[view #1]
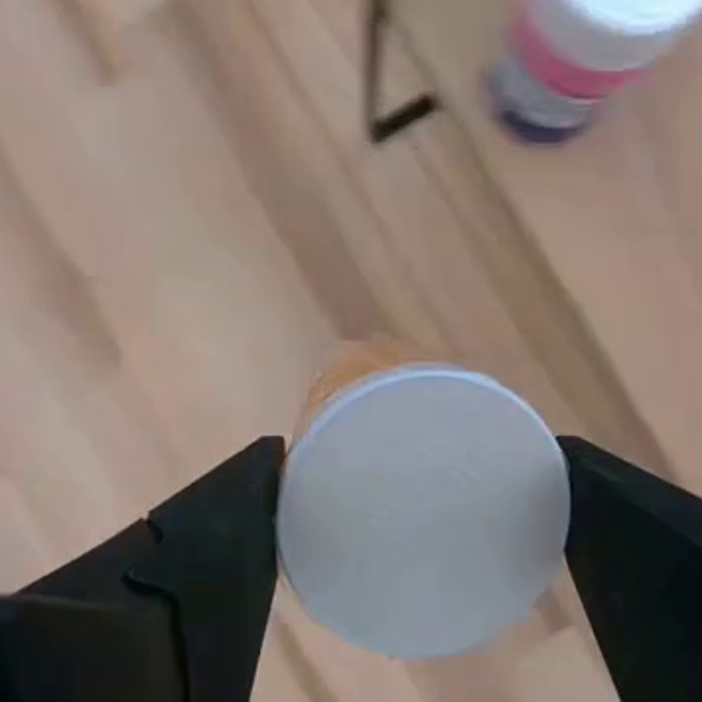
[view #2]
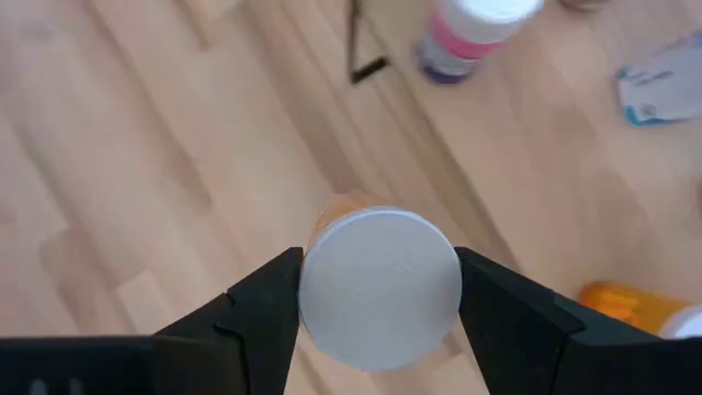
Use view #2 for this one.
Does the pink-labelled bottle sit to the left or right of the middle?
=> Right.
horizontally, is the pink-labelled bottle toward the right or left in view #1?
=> Right.
